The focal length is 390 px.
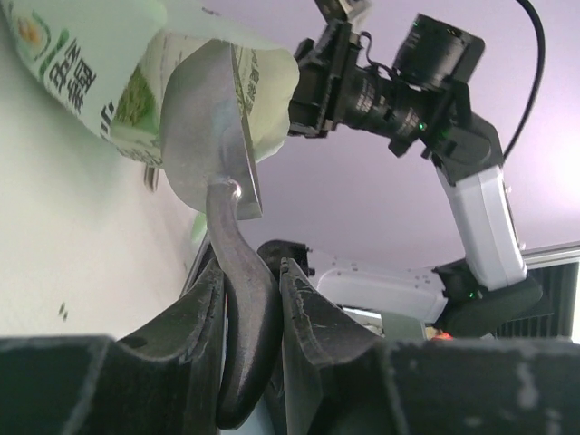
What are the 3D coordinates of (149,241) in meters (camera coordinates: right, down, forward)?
(-0.157, 0.027, 0.421)

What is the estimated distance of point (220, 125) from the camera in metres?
0.159

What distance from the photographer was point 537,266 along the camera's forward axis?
0.886 m

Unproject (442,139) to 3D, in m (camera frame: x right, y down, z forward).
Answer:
(0.156, -0.081, 0.414)

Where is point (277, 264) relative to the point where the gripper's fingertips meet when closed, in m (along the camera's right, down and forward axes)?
(-0.004, 0.043, 0.366)

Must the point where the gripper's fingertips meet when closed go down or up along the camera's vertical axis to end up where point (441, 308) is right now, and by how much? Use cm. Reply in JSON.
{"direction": "down", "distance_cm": 10.3}

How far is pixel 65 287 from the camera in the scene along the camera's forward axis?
0.271 m

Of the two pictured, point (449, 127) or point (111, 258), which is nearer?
point (111, 258)

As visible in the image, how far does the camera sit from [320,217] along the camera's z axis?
0.848 metres

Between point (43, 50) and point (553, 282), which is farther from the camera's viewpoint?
point (553, 282)

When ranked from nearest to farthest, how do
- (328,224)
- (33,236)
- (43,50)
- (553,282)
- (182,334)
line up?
(182,334) < (43,50) < (33,236) < (328,224) < (553,282)

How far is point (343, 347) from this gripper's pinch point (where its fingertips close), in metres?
0.083

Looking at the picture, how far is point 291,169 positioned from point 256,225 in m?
0.150

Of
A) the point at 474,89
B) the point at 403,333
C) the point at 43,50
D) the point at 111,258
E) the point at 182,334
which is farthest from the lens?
the point at 474,89

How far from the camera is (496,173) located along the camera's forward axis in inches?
17.30

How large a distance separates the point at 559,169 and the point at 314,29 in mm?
551

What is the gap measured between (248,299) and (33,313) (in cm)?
19.5

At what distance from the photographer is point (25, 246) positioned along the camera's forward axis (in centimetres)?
24.1

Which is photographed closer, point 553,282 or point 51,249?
point 51,249

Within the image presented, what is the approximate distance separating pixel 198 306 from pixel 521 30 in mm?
796

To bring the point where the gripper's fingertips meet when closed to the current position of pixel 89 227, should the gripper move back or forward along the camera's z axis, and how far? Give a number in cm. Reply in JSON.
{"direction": "forward", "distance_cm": 16.5}

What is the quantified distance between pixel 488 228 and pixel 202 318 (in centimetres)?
46.2

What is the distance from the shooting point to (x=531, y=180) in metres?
0.810

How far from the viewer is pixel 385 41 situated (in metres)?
0.689

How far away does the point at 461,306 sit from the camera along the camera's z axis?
52.5 cm

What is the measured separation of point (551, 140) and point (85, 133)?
0.809 metres

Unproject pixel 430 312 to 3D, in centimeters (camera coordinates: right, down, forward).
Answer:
(18.7, 12.7, 53.7)
